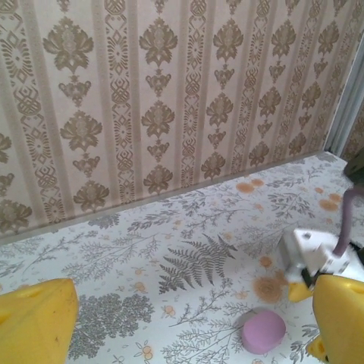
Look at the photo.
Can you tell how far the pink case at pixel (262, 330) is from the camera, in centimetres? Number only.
37.0
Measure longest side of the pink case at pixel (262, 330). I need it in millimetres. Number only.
62
